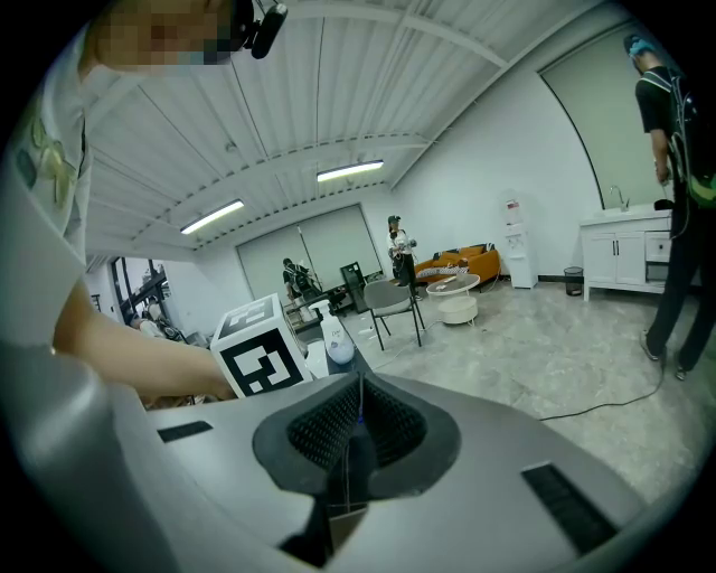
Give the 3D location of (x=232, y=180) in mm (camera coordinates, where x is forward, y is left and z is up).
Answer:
(2010, 2004, 1687)

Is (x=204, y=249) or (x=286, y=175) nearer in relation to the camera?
(x=286, y=175)

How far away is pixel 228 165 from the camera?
175.4cm

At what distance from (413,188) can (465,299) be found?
10.870 feet

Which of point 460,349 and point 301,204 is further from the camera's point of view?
point 301,204

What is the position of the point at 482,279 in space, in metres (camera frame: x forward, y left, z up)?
(2.456, -2.036, 0.152)

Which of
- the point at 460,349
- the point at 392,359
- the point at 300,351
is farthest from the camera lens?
the point at 392,359

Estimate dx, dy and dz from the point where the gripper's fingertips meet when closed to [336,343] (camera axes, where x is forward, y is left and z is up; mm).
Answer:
(311, 54, -86)

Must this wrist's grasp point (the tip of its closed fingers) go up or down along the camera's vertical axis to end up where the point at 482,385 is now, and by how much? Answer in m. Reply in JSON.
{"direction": "down", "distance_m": 0.630}

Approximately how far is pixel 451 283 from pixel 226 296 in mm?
4872

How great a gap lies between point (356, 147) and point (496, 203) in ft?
8.053

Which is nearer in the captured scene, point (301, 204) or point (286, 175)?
point (286, 175)

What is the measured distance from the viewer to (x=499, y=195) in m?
2.002

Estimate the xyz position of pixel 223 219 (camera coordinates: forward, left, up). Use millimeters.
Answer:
(2996, 3032, 1517)

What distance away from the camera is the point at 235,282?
3.737m

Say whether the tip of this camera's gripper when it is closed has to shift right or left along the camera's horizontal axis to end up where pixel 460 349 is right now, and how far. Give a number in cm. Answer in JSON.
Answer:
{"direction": "right", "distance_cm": 95.6}

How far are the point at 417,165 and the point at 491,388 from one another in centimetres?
434.7

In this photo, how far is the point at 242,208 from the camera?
298.0cm

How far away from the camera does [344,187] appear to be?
3.932m

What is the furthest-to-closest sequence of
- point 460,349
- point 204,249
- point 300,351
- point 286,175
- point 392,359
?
point 204,249 > point 286,175 > point 392,359 > point 460,349 > point 300,351

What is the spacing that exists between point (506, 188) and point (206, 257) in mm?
6489

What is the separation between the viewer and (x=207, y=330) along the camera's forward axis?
3.519m

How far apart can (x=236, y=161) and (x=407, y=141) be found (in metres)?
2.910

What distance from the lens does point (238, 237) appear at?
145.73 inches

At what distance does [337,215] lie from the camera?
13.726ft

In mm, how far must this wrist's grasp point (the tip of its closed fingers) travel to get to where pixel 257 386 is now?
82

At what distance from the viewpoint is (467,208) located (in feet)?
8.850
